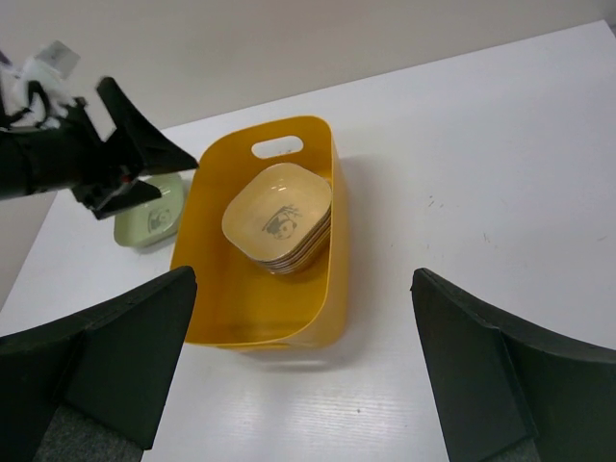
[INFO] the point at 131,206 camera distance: 44 cm.
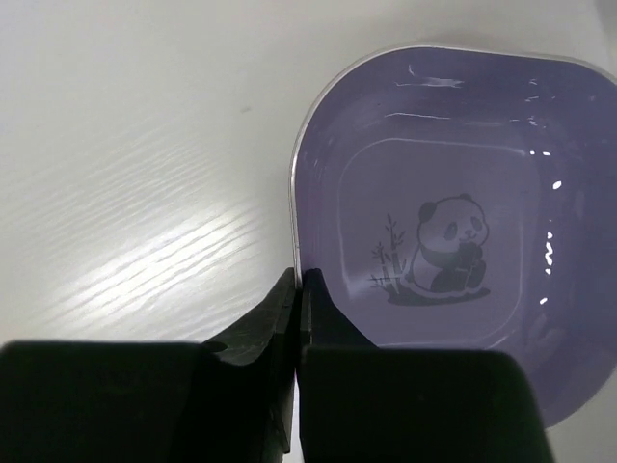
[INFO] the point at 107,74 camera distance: 16 cm.
